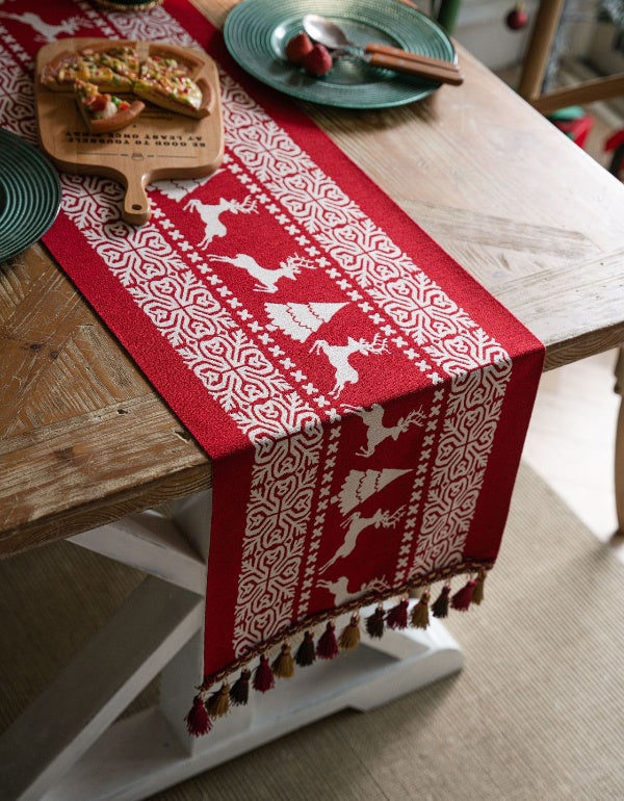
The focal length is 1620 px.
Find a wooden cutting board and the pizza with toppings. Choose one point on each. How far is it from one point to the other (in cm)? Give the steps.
Wooden cutting board: pixel (133, 143), depth: about 173.9 cm
Pizza with toppings: pixel (128, 78), depth: about 178.7 cm
Offset in the image plane: about 7.9 cm
Depth offset = 178.7 - 173.9 = 4.8 cm
Straight-line distance = sqrt(offset in the image plane^2 + depth offset^2) = sqrt(7.9^2 + 4.8^2) = 9.2 cm
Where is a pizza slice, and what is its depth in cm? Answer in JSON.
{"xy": [82, 72], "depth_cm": 178.4}
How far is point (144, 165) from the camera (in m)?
1.712
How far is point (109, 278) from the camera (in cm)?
161.8
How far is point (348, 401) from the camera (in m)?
1.531
